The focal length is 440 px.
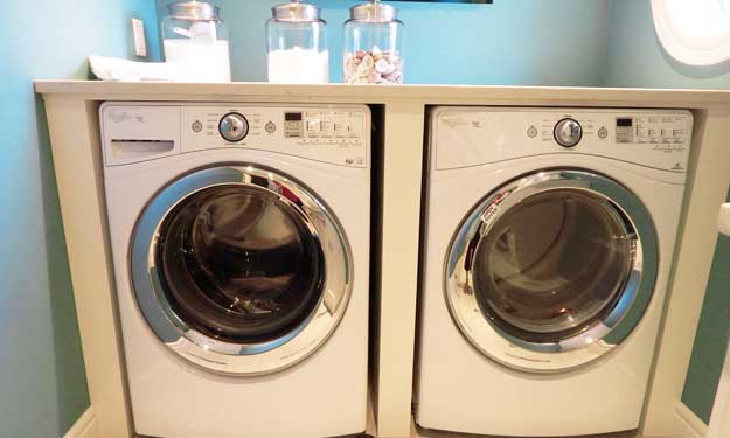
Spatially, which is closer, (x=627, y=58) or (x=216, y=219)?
(x=216, y=219)

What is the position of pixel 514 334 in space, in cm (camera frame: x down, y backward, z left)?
(28, -107, -36)

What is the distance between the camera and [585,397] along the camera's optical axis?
1.12 m

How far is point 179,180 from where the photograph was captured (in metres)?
0.95

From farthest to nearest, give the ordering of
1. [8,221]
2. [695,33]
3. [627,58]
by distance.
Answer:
[627,58], [695,33], [8,221]

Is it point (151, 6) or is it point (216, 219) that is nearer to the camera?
point (216, 219)

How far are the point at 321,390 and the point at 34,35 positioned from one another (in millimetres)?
1016

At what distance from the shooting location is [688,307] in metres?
1.10

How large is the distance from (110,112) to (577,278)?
1.17 meters

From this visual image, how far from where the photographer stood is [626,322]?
41.9 inches

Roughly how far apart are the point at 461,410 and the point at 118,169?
0.99 meters

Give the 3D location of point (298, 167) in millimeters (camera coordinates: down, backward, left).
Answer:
(-111, -959, 144)

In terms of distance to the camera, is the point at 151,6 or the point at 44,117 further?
the point at 151,6

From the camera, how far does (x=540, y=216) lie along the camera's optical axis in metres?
1.10

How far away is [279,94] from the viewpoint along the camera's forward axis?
931mm

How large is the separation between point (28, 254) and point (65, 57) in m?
0.48

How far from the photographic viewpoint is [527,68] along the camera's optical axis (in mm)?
1707

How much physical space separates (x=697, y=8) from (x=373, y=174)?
1056 mm

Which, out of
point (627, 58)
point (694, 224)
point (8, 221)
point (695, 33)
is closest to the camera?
point (8, 221)

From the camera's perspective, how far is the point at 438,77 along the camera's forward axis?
1.70 metres

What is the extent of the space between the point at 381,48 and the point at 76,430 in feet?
4.79

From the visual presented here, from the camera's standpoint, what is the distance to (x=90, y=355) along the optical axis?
3.52 ft

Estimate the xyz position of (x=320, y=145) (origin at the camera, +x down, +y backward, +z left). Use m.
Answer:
(-0.16, -0.96, 0.10)
